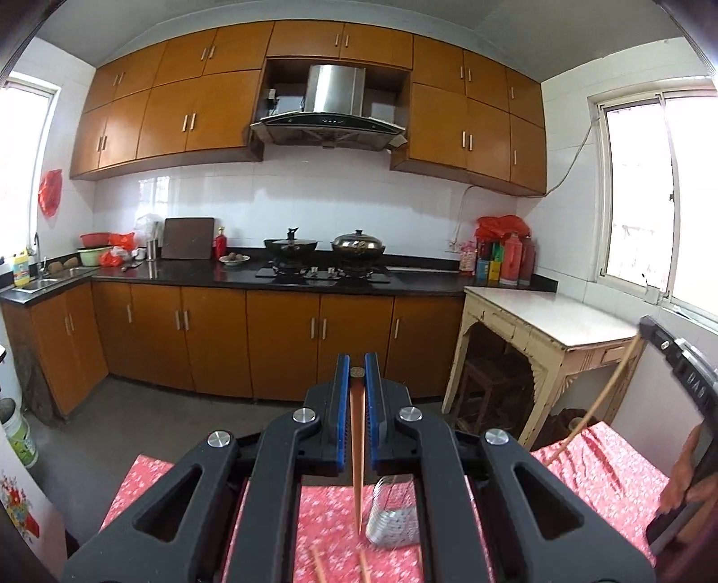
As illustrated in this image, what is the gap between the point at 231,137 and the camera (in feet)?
4.114

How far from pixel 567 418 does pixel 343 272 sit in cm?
158.4

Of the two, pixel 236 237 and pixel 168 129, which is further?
pixel 236 237

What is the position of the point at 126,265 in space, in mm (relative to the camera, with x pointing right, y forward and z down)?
(-1605, 1412, -181)

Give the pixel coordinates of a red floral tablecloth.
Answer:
(606, 471)

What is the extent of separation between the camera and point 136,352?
1.277 meters

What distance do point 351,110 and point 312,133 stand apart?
0.268m

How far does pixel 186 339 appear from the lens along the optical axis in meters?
1.306

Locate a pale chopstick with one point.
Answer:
(601, 395)

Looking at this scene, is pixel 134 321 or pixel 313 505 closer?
pixel 313 505

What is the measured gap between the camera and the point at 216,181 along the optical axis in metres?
1.638

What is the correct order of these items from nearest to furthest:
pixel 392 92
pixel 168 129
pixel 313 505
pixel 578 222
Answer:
pixel 313 505, pixel 168 129, pixel 578 222, pixel 392 92

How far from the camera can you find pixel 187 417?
121.9cm

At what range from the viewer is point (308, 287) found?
1330mm

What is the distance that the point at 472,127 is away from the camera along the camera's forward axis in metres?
1.419

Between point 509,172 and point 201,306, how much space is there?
203.2 cm

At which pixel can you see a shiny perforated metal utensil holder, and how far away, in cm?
(393, 516), 27.4 cm

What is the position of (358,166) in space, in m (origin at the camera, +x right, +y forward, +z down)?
(0.003, 1.758, -0.854)

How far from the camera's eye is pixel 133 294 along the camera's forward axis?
1.192m

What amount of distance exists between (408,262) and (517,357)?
3.266 ft
